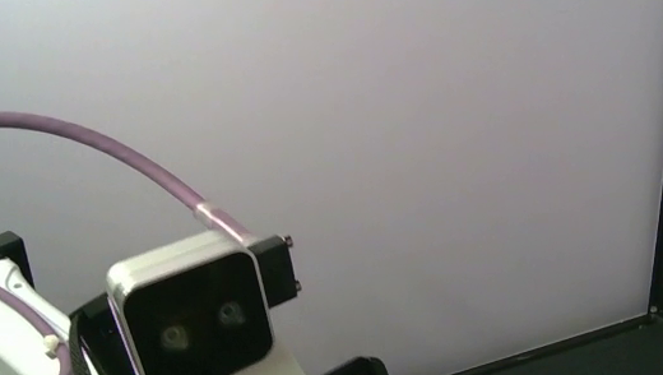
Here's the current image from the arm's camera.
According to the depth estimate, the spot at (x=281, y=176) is 664 millimetres from the camera.
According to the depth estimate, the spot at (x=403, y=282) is 749 millimetres from the camera.
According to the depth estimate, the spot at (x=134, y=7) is 575 millimetres from the camera.
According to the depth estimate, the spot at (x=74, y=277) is 643 millimetres from the camera.
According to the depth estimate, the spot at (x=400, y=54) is 653 millimetres from the camera.
